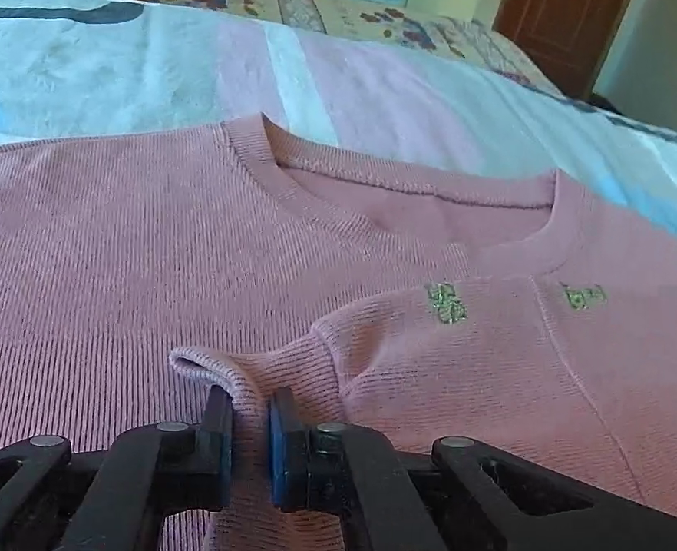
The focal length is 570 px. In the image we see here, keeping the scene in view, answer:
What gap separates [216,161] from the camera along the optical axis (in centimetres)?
23.9

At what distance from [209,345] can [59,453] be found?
0.09 metres

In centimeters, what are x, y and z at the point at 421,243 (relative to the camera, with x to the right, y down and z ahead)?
(3.5, -1.3, 24.2)

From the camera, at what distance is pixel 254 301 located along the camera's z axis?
189 mm

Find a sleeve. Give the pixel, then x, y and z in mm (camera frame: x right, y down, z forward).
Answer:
(375, 338), at (12, 20, 185)

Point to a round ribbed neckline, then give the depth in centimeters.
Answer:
(307, 186), 25.2 centimeters

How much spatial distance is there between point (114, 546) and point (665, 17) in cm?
365.7

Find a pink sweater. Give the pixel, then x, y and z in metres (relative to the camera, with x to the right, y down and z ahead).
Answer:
(8,286), at (-0.104, 0.004, 0.161)

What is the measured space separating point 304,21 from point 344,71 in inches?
46.61

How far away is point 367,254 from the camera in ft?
0.74

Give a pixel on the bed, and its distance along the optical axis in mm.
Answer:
(70, 70), 282 mm

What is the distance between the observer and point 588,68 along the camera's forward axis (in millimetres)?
3210

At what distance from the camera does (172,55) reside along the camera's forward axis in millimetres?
322

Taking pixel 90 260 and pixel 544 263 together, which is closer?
pixel 90 260

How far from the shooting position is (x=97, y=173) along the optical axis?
0.21 m

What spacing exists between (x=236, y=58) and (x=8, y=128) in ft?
0.52

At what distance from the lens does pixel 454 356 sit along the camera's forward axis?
18.9 centimetres

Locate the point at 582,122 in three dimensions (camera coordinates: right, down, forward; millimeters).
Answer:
(201, -120, 425)

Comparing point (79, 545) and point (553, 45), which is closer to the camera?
point (79, 545)

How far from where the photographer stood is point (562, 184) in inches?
12.29

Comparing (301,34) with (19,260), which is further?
(301,34)
